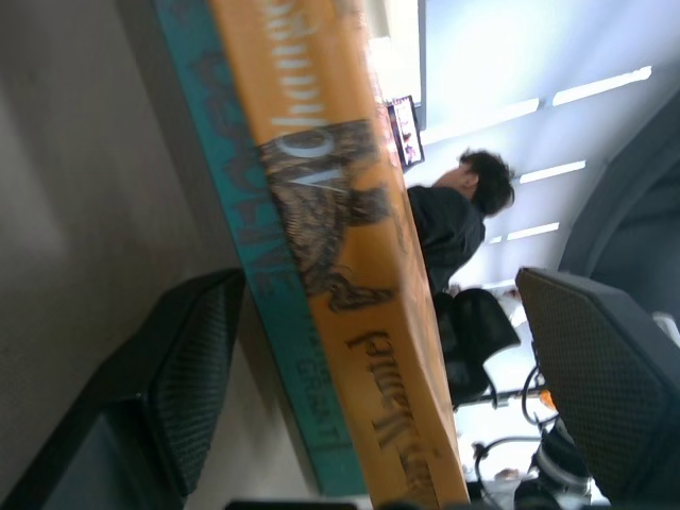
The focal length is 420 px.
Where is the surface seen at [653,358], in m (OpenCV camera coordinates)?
(0.048, 0.015, 0.062)

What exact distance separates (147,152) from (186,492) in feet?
0.259

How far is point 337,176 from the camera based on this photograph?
0.265ft

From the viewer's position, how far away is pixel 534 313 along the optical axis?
0.095 metres

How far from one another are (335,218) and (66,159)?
0.055 meters

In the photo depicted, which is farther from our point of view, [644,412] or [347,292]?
[347,292]

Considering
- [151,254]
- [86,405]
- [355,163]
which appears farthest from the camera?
[151,254]

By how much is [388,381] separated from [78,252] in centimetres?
7.0

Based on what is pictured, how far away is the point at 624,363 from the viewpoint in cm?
6.6

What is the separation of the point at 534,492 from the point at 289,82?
495mm

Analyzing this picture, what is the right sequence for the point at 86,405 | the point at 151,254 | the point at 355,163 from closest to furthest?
the point at 86,405
the point at 355,163
the point at 151,254

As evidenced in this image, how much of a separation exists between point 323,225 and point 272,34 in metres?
0.037

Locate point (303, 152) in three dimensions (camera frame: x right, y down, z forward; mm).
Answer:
(-7, -20, 80)

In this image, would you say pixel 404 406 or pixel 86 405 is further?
pixel 404 406

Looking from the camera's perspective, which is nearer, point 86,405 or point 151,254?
point 86,405

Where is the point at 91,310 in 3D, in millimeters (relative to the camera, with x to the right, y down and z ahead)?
(-50, 11, 83)

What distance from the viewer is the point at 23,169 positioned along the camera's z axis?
0.074 meters

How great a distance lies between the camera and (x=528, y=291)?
0.097 meters

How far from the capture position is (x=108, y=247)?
0.089m

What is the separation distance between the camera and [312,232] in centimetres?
8.4

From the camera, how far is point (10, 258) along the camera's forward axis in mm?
69

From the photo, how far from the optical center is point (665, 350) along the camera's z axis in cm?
6.4
